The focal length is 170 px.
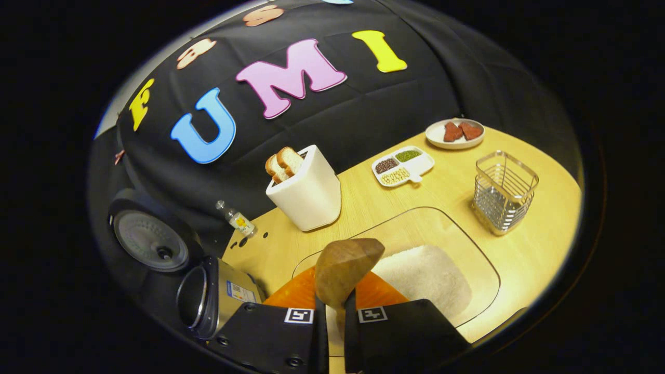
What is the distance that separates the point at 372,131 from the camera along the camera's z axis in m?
0.64

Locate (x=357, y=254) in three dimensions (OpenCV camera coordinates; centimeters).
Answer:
(1.3, 3.7, 8.1)

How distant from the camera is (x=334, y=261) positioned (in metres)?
0.08

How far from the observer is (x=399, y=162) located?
44.2cm

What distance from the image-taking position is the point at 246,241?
0.57 meters

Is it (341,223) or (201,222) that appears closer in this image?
(341,223)

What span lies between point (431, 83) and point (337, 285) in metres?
0.94

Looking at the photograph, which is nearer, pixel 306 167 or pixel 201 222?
pixel 306 167

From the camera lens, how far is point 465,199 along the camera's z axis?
25.0 centimetres

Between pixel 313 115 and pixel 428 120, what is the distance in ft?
1.79

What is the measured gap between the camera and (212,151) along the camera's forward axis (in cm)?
54.3

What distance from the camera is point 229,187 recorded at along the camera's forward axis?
651 mm

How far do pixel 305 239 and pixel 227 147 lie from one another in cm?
50.8

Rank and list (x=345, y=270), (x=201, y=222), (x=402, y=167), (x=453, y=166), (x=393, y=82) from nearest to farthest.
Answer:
1. (x=345, y=270)
2. (x=453, y=166)
3. (x=402, y=167)
4. (x=393, y=82)
5. (x=201, y=222)

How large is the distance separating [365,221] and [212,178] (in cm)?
66.9

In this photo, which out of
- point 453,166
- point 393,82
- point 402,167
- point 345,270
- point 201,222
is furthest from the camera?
point 201,222

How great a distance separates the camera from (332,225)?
1.334 ft

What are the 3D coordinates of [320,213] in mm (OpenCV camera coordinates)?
(-30, 59, 392)

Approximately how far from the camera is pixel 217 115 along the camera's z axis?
18.89 inches

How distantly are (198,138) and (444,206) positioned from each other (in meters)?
0.85

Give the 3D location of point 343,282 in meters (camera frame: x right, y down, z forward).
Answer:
(0.005, 0.057, 0.080)

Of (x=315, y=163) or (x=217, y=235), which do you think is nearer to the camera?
(x=315, y=163)

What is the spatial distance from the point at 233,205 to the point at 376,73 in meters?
0.91
